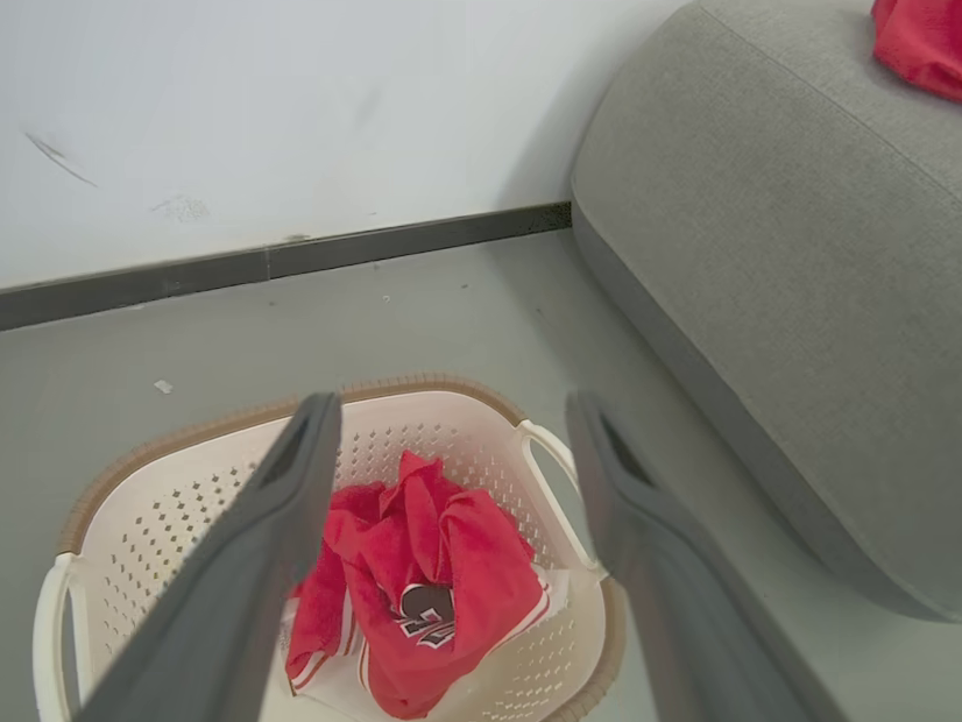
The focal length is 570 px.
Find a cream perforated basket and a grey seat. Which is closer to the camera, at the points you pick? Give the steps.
Cream perforated basket: pixel (164, 510), depth ≈ 36.5 cm
Grey seat: pixel (863, 276), depth ≈ 40.4 cm
Depths: 36.5 < 40.4
Closer: cream perforated basket
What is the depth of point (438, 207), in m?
0.690
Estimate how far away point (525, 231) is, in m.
0.784
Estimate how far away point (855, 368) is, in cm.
42.0
